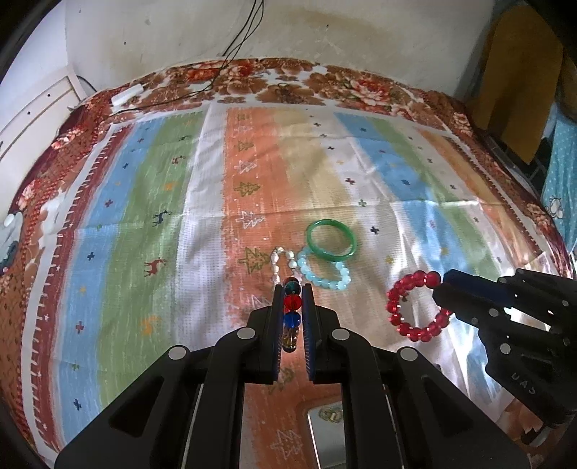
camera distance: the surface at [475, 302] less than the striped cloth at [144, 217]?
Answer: yes
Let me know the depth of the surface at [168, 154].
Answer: Around 39.8 cm.
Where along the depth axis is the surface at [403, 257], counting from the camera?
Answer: The camera is 31.8 cm from the surface at [403, 257].
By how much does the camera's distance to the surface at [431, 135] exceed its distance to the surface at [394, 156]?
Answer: by 17.8 cm
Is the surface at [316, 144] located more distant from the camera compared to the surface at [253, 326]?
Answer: yes
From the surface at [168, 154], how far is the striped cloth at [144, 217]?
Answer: 17.6 cm or so.
